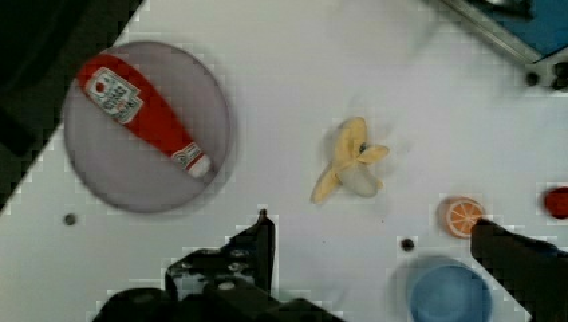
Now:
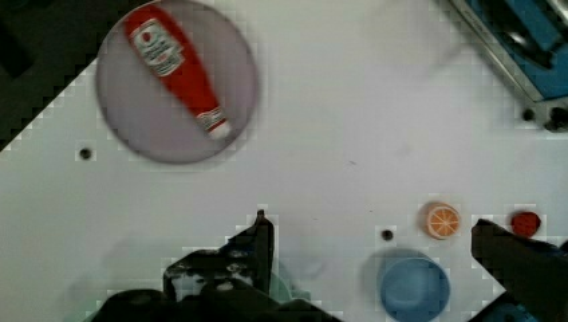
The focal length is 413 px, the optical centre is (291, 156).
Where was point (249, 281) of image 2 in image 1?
on the gripper
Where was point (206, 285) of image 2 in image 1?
on the gripper
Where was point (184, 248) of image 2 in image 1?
hidden
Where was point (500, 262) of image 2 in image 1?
on the gripper
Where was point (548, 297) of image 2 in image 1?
on the gripper
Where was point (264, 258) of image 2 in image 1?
on the gripper
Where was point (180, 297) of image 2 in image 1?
on the gripper
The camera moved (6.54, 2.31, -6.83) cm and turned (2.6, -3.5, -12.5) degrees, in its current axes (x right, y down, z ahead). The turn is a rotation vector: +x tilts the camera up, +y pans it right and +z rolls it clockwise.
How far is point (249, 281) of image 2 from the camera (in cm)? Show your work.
Match in image 1: it moves with the camera, so can't triangulate
Depth by eye ≈ 10.5 cm
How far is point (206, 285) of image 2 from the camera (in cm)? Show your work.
Match in image 1: it moves with the camera, so can't triangulate
Depth by eye ≈ 10.2 cm
